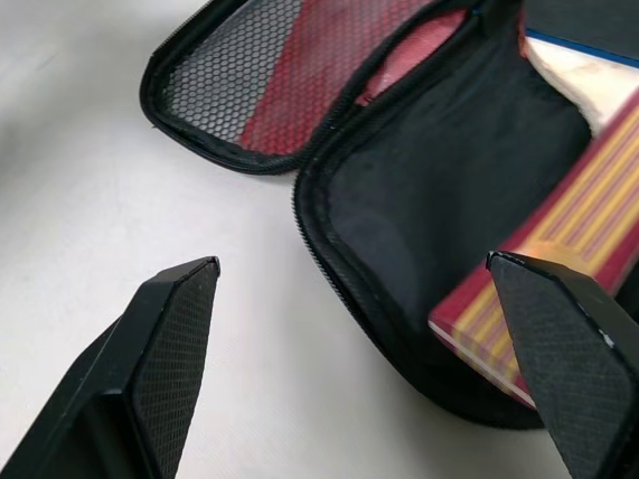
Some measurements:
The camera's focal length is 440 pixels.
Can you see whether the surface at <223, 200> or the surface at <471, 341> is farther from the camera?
surface at <223, 200>
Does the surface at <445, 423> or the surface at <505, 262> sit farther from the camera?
surface at <445, 423>
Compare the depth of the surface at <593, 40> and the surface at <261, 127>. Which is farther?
surface at <261, 127>
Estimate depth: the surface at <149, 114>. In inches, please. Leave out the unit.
8.8
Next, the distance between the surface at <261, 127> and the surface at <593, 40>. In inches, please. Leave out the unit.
5.3
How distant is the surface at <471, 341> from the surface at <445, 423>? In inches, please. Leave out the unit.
1.1
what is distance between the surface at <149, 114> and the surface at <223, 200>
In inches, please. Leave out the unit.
3.0
